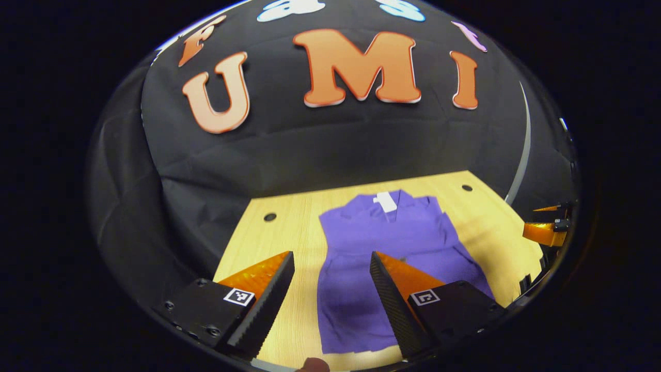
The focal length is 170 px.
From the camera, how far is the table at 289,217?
Estimated at 61.8 centimetres.
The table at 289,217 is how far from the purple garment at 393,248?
Roughly 39.8 centimetres.
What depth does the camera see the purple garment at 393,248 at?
About 42.1 centimetres.
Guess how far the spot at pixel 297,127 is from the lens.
Estimated at 50.5 centimetres.
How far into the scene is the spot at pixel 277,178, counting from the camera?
The spot at pixel 277,178 sits about 66.5 centimetres away.
